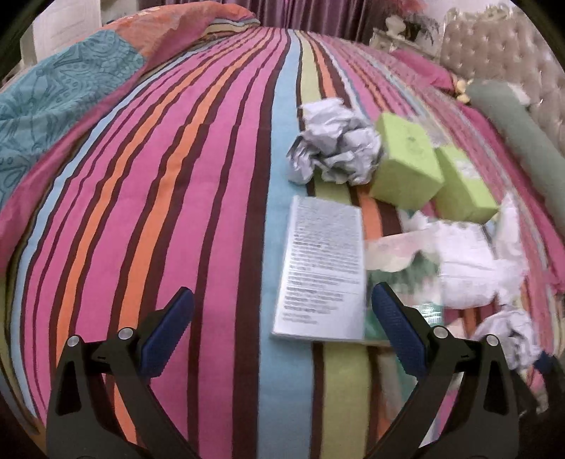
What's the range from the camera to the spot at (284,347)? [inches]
approx. 4.4 inches
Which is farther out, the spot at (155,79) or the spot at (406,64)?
the spot at (406,64)
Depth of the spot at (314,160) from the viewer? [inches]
approx. 6.1 inches
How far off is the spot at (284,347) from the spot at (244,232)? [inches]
approx. 3.1 inches
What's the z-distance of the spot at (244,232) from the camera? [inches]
approx. 5.9 inches
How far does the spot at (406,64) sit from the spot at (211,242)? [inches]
approx. 48.4 inches
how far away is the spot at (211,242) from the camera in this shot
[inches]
approx. 5.6 inches
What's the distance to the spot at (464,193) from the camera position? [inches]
approx. 5.9 inches
